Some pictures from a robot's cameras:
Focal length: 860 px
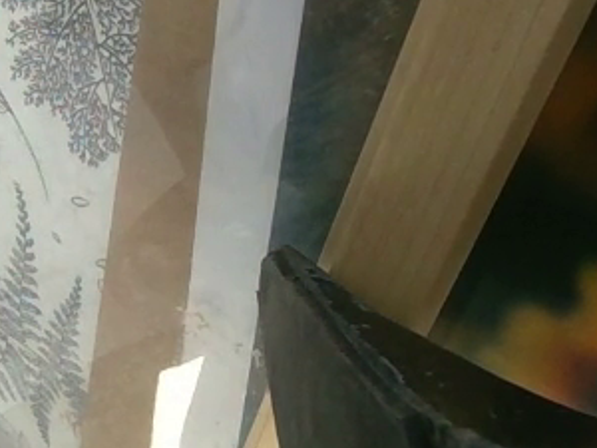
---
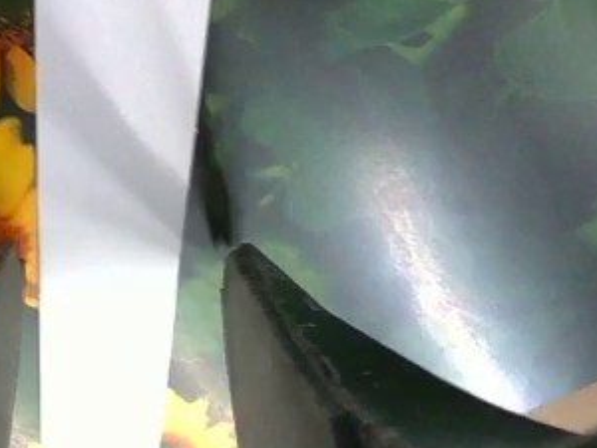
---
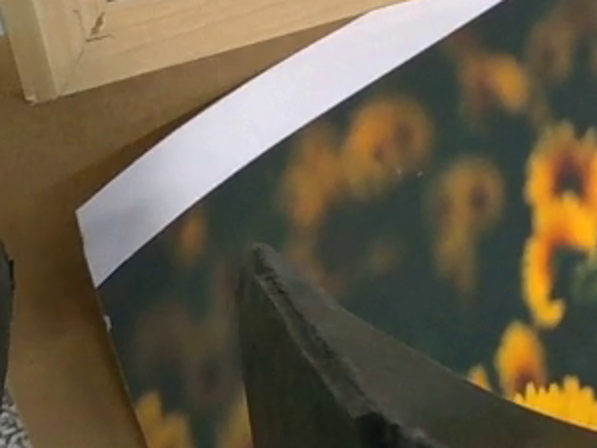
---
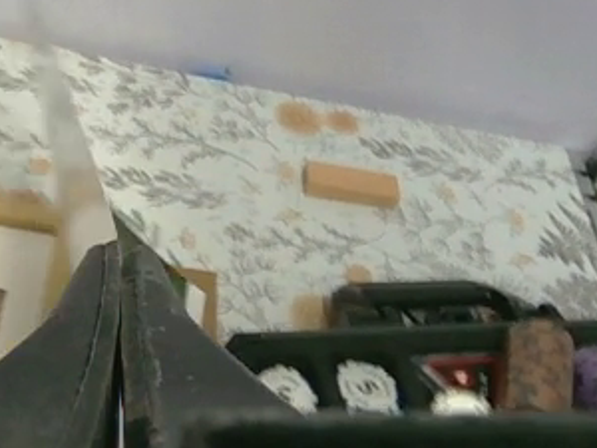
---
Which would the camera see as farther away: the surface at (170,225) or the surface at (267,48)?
Of the two, the surface at (170,225) and the surface at (267,48), the farther is the surface at (267,48).
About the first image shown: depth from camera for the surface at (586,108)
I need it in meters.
The camera sees the surface at (586,108) at a depth of 0.129 m.
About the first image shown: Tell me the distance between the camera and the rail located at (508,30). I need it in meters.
By my estimate, the rail located at (508,30) is 0.118 m from the camera.
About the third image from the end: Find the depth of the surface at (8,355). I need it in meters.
The camera is separated from the surface at (8,355) by 0.133 m.
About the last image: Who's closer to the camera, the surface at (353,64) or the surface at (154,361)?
Of the surface at (353,64) and the surface at (154,361), the lower depth value goes to the surface at (154,361).
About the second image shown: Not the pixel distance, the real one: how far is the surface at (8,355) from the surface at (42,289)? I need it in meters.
The segment joining the surface at (8,355) and the surface at (42,289) has a length of 0.020 m.
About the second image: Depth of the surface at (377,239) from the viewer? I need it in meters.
The camera sees the surface at (377,239) at a depth of 0.163 m.
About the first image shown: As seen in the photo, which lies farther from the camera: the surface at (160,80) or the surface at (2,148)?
Comparing the surface at (2,148) and the surface at (160,80), the more distant object is the surface at (2,148).
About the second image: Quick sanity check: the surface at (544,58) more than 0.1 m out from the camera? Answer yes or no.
yes
